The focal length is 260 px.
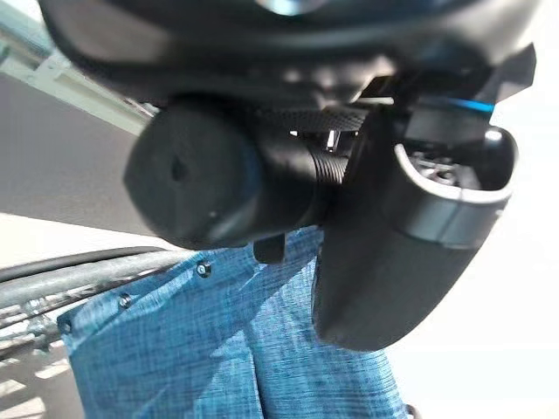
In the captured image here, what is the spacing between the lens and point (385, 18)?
43 millimetres

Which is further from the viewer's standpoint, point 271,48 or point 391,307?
point 391,307

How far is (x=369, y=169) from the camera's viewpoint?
0.205ft

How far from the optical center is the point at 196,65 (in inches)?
1.86

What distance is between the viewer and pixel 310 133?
84 millimetres

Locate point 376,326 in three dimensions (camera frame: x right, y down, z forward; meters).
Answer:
(0.024, 0.031, 0.075)

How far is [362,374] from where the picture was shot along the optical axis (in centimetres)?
11.5

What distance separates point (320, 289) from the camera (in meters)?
0.09

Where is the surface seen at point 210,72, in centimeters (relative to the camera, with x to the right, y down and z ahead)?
(-1.5, -2.7, 4.9)

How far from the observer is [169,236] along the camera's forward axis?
5.6 centimetres

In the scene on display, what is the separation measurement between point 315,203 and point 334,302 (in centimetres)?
3.0

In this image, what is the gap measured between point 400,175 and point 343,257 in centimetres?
2.8

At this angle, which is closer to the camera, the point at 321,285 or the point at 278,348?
the point at 321,285

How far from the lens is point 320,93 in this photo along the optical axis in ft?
0.18

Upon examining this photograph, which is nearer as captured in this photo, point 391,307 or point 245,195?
point 245,195

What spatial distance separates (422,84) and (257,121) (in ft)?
0.12

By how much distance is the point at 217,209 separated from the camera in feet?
0.16

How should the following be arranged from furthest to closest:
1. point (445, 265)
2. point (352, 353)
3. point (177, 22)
point (352, 353), point (445, 265), point (177, 22)

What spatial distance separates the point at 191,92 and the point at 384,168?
0.04 meters

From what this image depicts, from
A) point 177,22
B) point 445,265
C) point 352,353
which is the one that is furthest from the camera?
point 352,353

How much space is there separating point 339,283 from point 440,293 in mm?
26

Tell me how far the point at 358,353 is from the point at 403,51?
110 mm

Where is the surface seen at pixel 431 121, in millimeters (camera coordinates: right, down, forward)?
(30, -21, 57)
